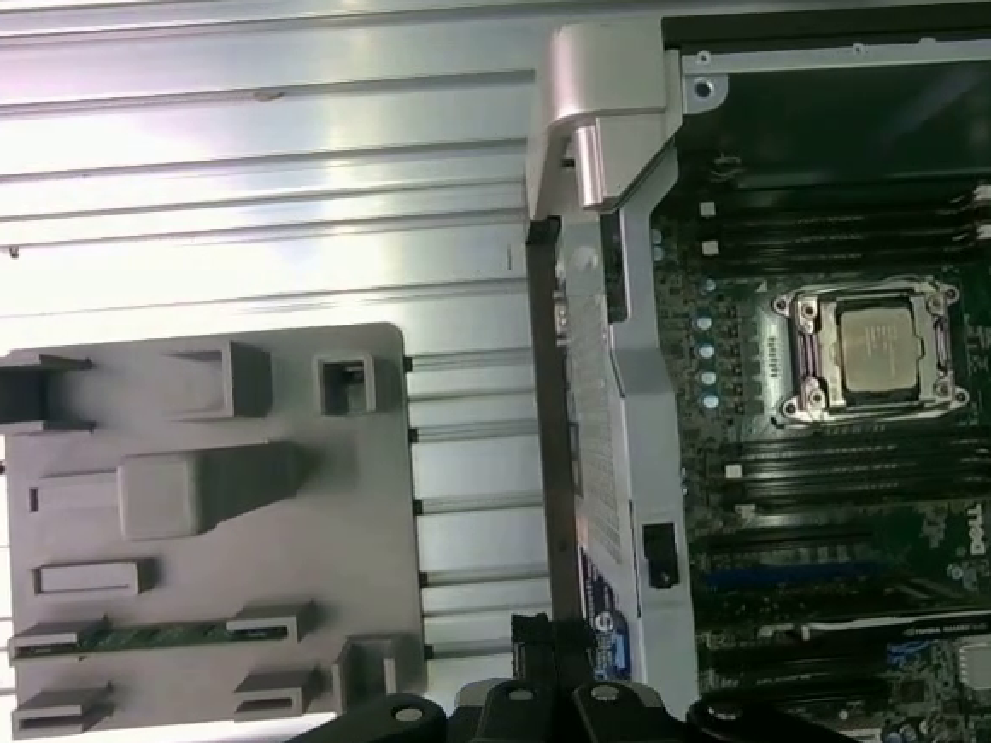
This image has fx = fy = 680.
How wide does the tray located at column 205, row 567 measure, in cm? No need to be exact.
approx. 22 cm
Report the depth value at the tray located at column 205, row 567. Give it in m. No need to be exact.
approx. 0.36 m
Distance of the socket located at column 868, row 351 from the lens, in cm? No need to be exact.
approx. 35 cm
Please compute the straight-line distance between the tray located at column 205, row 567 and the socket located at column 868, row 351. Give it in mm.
approx. 371 mm
